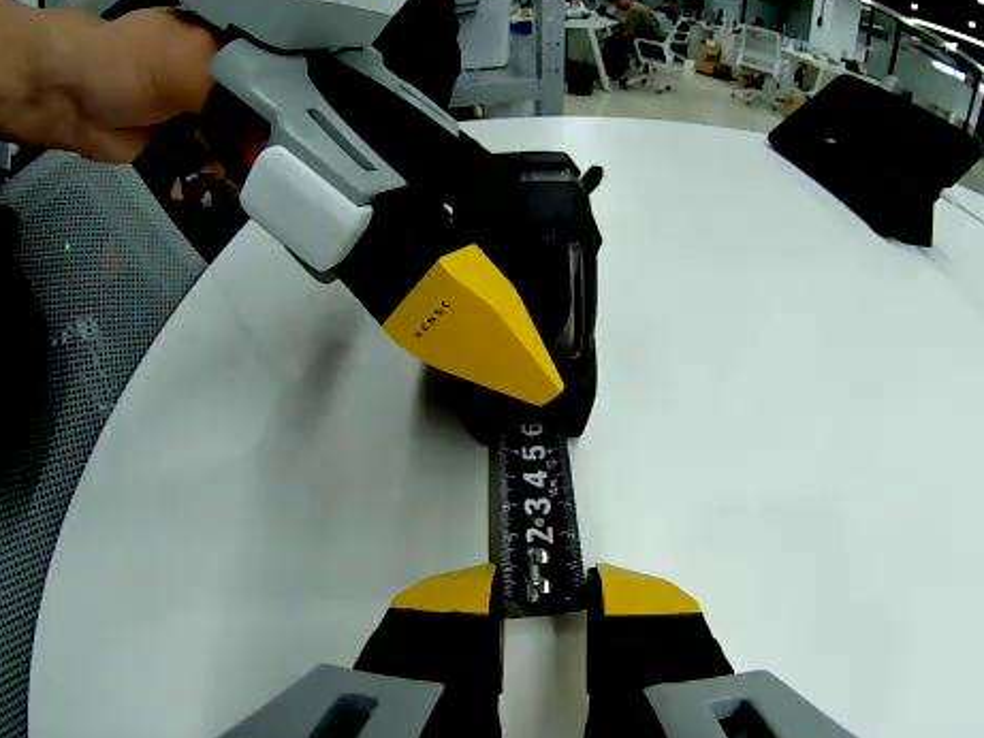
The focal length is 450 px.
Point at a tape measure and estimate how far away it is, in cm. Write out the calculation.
Location: (534, 532)
Endpoints: (491, 525), (574, 514)
Size in the image = sqrt((574 - 491)**2 + (525 - 514)**2) = 84 px
Actual size ~ 2.4 cm
Distance = focal length * actual size / size in the image = 450 * 2.4 / 84 = 12.9 cm
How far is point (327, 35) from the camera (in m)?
0.107
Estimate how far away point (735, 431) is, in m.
0.170
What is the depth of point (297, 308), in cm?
22.9
